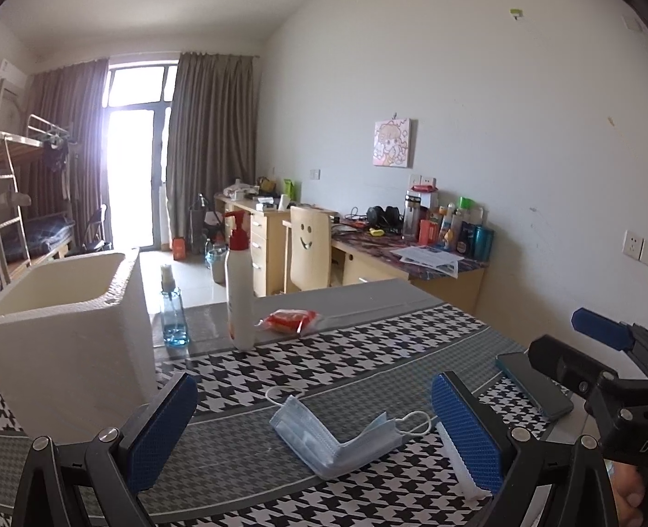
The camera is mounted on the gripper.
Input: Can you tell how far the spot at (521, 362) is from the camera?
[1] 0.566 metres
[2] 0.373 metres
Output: [2] 0.373 metres
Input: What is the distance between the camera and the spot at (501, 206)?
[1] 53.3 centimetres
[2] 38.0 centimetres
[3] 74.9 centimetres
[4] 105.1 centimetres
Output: [4] 105.1 centimetres
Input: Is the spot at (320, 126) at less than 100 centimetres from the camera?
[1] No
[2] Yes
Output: [1] No
